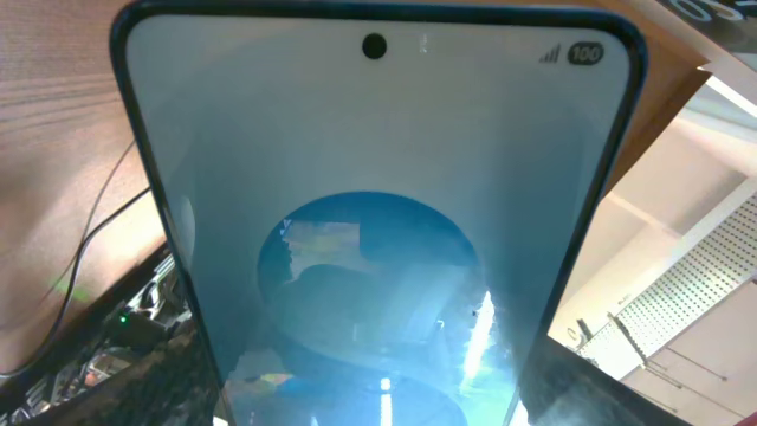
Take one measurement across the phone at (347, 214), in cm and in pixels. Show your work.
Real size ~ 7.7 cm
Opposite edges: (159, 212), (591, 217)
Size in pixels = sqrt((591 - 159)**2 + (217 - 212)**2) = 432 px
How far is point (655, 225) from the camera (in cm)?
237.5
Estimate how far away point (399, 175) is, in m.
0.064
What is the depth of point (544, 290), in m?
0.074
